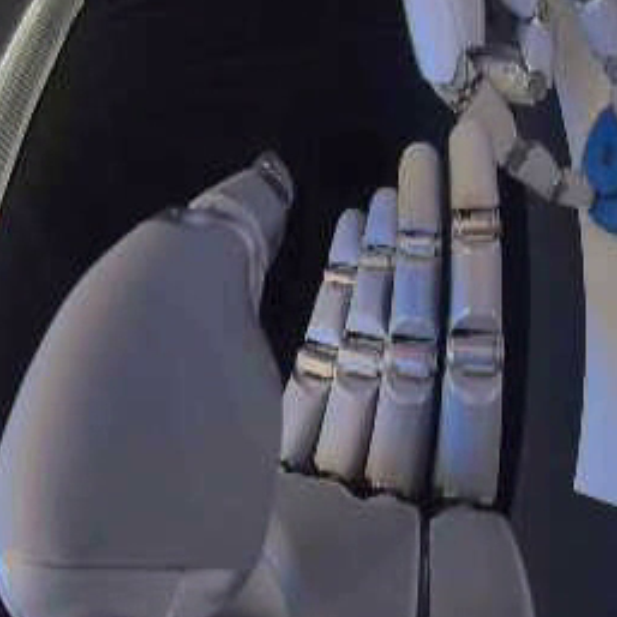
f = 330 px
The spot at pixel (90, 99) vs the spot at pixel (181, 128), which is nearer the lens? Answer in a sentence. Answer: The spot at pixel (181, 128) is closest.
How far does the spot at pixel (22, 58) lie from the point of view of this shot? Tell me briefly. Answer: Somewhere near 87.8 cm.
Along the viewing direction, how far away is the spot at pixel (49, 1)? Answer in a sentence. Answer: The depth is 91.3 cm.
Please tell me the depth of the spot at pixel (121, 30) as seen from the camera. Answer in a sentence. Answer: Its depth is about 90.5 cm.
